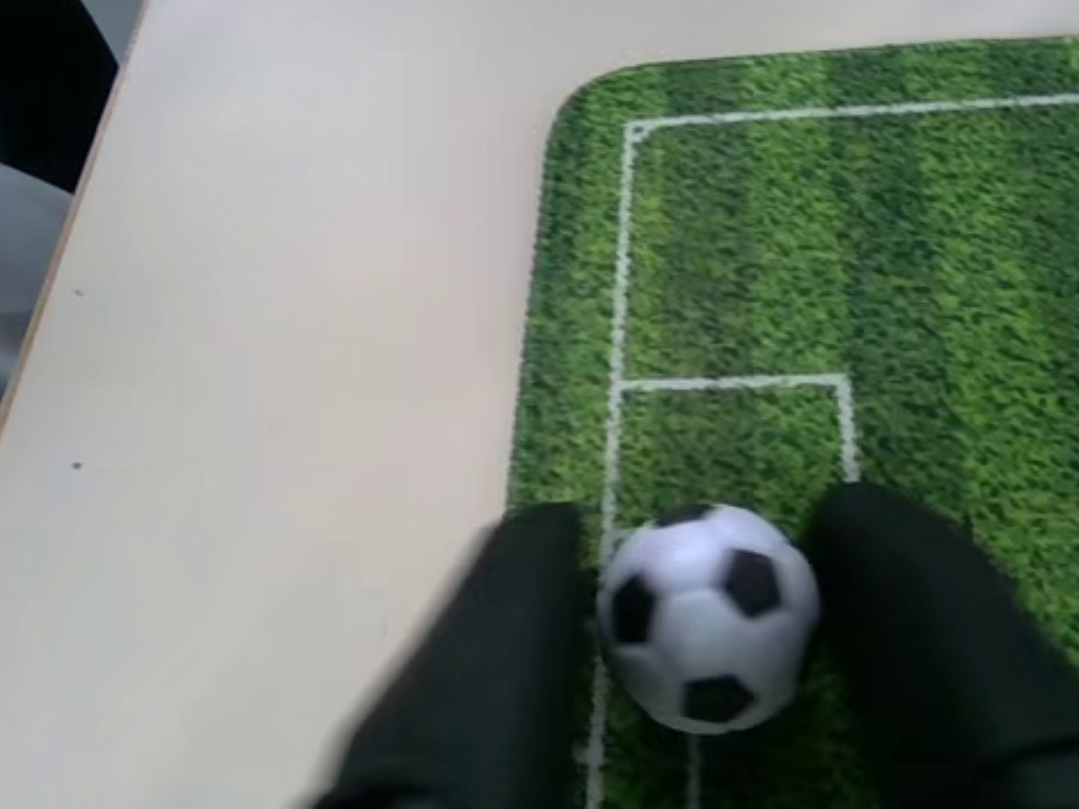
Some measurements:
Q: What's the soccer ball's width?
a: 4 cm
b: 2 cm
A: b
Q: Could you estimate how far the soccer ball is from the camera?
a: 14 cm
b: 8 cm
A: b
